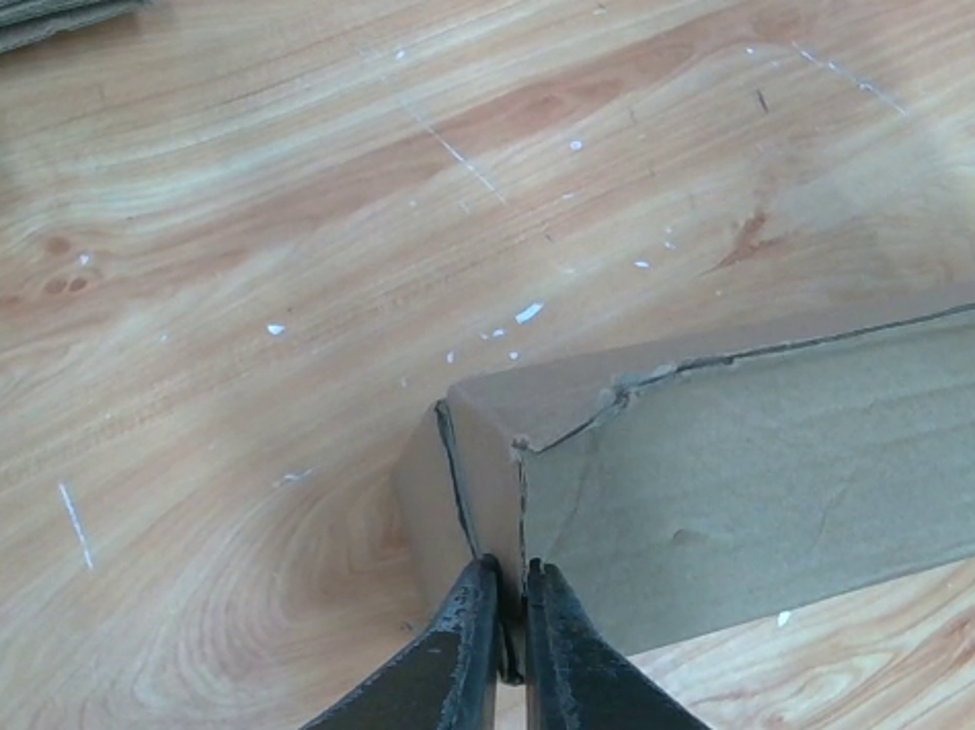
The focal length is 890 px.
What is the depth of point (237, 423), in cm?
23.3
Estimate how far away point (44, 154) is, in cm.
22.9
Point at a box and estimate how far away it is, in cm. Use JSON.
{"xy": [744, 470], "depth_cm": 16.4}
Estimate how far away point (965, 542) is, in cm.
17.2
